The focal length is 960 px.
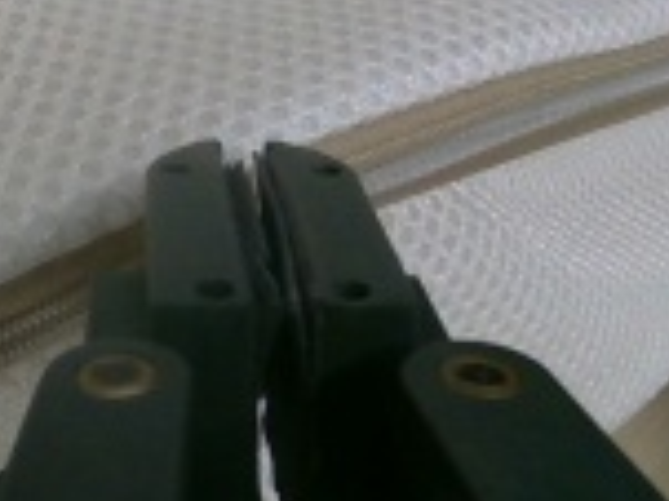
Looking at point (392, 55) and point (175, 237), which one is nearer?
point (175, 237)

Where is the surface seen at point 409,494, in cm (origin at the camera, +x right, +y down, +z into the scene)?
(0.5, 1.8, 7.6)

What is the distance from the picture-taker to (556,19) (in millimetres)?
205

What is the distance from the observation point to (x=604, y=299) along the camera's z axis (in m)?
0.238

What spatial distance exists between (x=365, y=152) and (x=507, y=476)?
113 millimetres

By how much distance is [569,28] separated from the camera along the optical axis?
207 millimetres

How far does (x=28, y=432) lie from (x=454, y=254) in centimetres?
14.5

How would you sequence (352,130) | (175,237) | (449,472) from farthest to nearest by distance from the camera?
1. (352,130)
2. (175,237)
3. (449,472)

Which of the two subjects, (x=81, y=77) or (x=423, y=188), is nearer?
(x=81, y=77)

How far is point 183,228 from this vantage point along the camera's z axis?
0.092 m

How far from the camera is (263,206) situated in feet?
0.350

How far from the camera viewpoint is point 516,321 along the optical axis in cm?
21.8

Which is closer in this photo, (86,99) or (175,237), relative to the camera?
(175,237)

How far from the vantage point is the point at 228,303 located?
8.0 centimetres

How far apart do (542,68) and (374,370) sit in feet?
0.446

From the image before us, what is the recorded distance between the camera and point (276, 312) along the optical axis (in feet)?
0.287

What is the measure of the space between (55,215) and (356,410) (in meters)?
0.059

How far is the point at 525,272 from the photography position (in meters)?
0.219

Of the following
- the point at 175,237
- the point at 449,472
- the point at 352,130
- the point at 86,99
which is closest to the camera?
the point at 449,472

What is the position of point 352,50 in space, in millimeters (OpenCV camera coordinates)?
(3, -36, 173)

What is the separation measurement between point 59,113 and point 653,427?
305 millimetres

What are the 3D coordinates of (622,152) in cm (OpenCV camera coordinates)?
(6.7, -2.4, 24.3)
